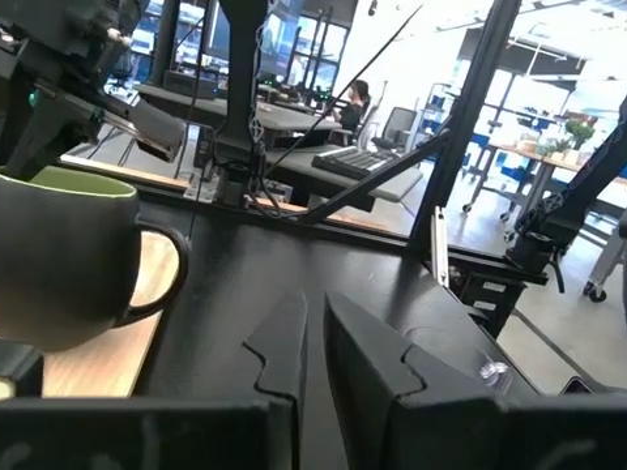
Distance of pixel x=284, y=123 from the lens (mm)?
1192 mm

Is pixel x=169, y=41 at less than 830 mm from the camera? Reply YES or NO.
NO

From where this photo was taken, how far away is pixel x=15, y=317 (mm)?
246 mm

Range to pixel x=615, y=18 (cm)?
414.0 cm

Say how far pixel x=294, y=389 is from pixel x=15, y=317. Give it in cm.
26.2 cm

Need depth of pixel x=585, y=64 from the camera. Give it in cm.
431.7 cm

